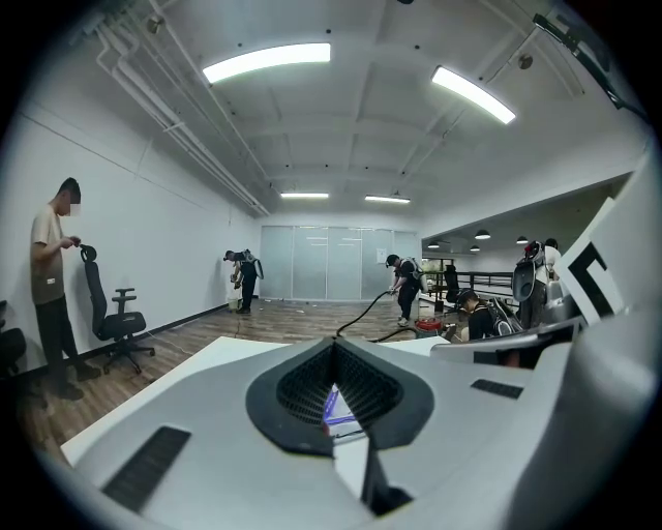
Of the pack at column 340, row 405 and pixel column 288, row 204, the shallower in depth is the pack at column 340, row 405.
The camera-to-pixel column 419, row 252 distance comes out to 4.74 m.
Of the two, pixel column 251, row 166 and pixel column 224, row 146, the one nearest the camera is pixel column 224, row 146.
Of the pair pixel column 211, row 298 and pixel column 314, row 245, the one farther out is pixel column 314, row 245.
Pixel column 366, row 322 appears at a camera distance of 2.77 m.
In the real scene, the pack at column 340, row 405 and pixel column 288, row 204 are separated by 5.11 m, point to point.
